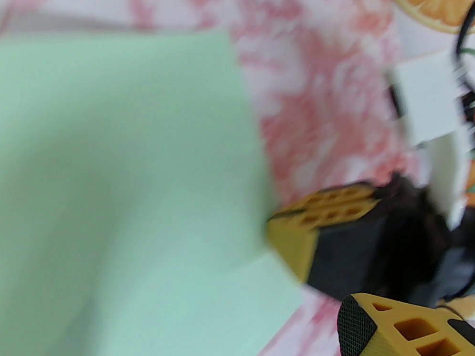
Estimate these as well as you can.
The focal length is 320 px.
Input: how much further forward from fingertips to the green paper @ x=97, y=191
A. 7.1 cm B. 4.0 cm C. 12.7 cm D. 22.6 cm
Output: B
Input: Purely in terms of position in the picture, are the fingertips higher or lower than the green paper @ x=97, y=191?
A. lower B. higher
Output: A
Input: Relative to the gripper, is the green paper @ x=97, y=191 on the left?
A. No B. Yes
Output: B
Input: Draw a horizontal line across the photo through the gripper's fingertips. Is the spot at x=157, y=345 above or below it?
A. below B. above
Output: A
